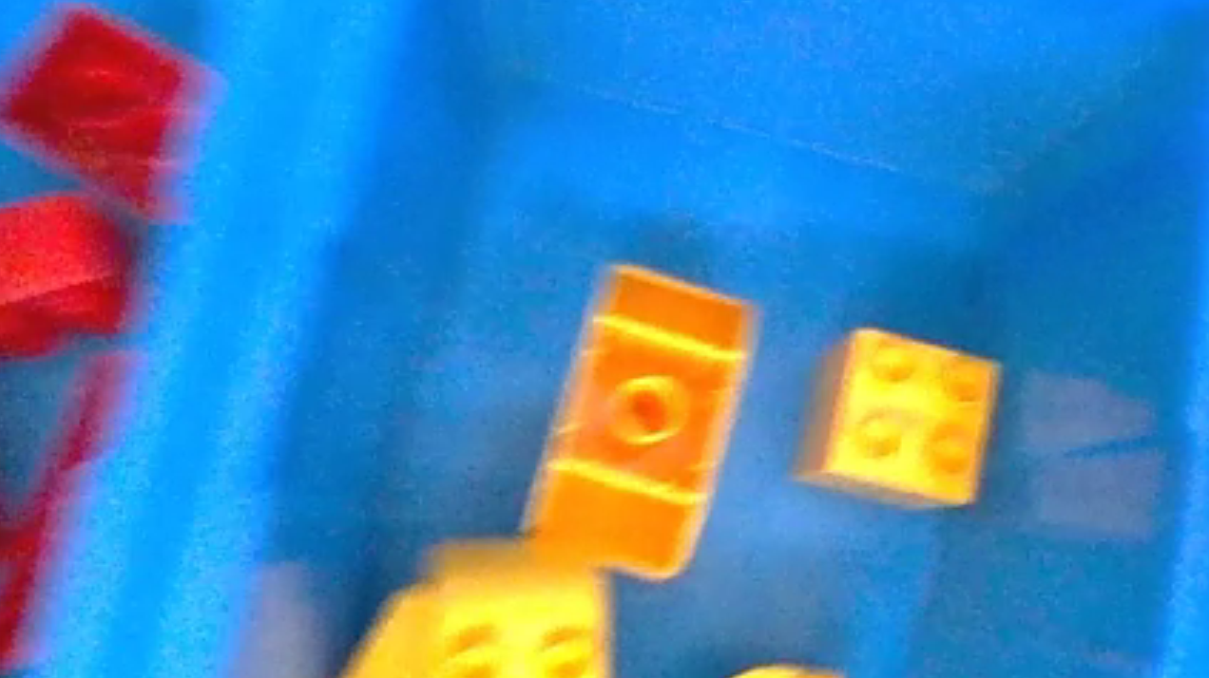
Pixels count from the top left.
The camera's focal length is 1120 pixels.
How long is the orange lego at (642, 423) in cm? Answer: About 6.2 cm.
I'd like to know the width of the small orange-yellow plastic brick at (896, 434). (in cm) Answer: About 3.8 cm across.
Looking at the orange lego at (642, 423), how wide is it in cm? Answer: 3.4 cm or so.
